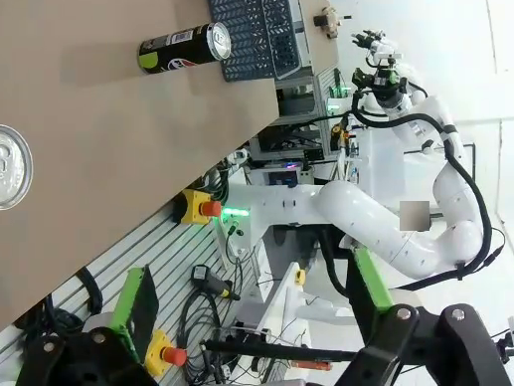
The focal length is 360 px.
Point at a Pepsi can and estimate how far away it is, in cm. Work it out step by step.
Location: (184, 48)
Edge pixels: (180, 30), (187, 67)
Size in pixels = sqrt((187 - 180)^2 + (67 - 30)^2) = 38 px
Real size: about 5.6 cm
Distance = focal length * real size / size in pixels = 360 * 5.6 / 38 = 53.1 cm
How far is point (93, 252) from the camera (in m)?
0.440
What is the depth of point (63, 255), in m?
0.392
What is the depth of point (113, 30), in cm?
48.4
